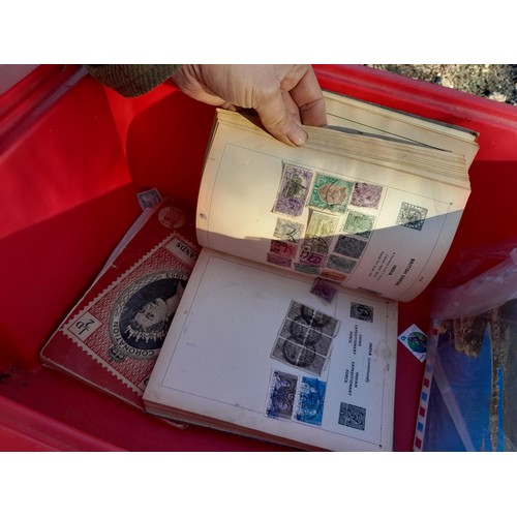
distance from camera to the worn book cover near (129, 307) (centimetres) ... 65.7
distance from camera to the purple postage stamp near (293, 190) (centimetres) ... 58.8
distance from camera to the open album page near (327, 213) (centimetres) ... 59.4
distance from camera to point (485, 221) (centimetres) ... 66.1
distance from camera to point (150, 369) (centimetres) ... 62.5
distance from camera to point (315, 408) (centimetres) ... 60.7
